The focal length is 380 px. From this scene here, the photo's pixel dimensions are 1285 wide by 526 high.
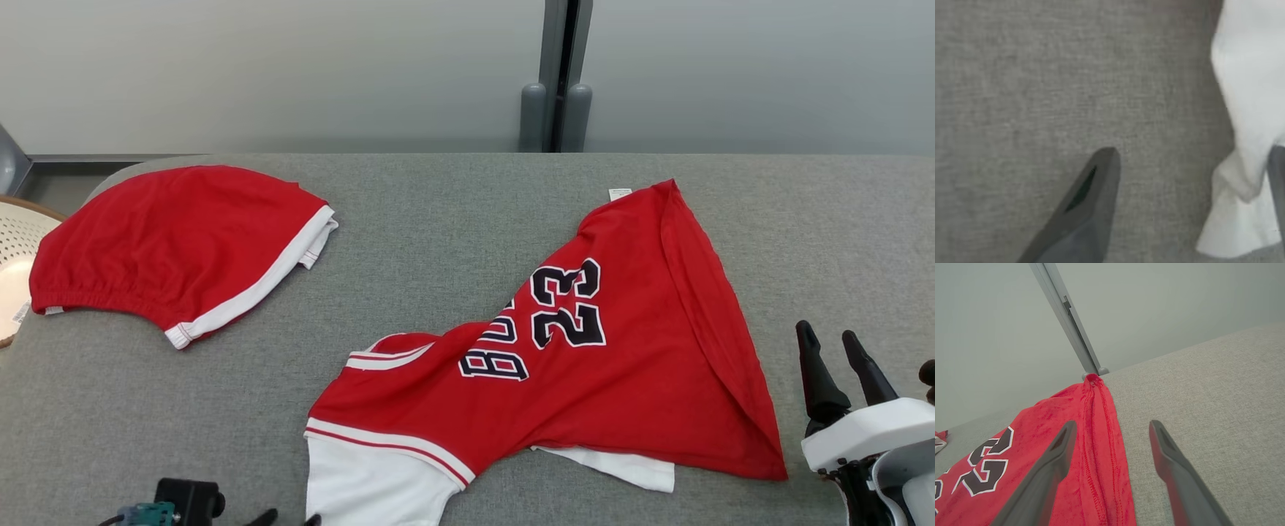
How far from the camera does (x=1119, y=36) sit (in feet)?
0.399

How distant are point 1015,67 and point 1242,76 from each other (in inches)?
2.56

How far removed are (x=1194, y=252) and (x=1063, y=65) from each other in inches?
2.79

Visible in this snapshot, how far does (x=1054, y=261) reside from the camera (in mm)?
74

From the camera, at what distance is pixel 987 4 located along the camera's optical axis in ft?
0.390

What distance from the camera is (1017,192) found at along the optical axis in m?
0.113

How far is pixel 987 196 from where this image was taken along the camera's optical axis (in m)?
0.112

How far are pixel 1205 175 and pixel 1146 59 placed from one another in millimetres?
42

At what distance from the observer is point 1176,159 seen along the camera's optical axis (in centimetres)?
11.9

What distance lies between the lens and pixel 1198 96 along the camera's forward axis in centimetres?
12.3

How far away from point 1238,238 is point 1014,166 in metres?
0.069

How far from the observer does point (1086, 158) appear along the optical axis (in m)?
0.116

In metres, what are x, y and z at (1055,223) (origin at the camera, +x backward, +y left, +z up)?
(-0.082, 0.011, -0.019)

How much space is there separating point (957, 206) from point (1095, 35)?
6.1cm

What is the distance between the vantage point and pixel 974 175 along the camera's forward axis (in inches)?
4.41

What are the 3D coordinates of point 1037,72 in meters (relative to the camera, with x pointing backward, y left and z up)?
(-0.117, 0.020, 0.017)

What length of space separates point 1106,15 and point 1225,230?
77 mm

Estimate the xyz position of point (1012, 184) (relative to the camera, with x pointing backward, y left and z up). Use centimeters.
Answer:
(-11.3, 2.6, -1.5)
